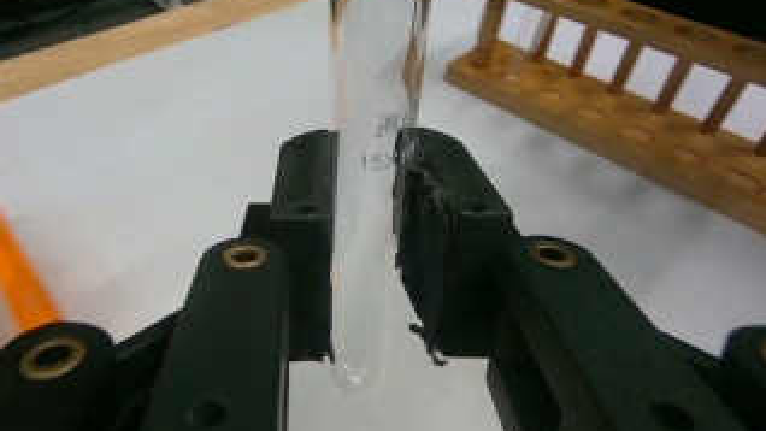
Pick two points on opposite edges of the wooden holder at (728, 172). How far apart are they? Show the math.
Actual size ≈ 8.9 cm
Edge pixels: (622, 164), (689, 22)
Apparent size = sqrt((689 - 622)^2 + (164 - 22)^2) = 157 px
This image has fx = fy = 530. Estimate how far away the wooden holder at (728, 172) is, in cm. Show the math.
Distance = focal length * actual size / apparent size = 530 * 8.9 / 157 = 30.0 cm
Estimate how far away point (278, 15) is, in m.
0.476
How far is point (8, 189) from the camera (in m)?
0.294
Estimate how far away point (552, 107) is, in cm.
35.3
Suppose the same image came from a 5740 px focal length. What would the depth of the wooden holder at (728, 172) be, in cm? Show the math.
Distance = focal length * actual size / apparent size = 5740 * 8.9 / 157 = 325.4 cm
